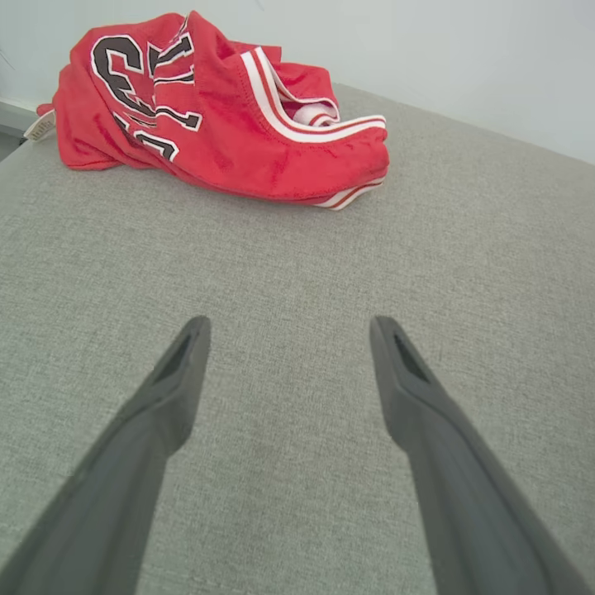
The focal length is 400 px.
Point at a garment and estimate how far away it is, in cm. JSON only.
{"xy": [184, 102], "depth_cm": 25.9}
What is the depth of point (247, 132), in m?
0.252
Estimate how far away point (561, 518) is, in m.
0.196
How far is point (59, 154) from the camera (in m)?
0.297
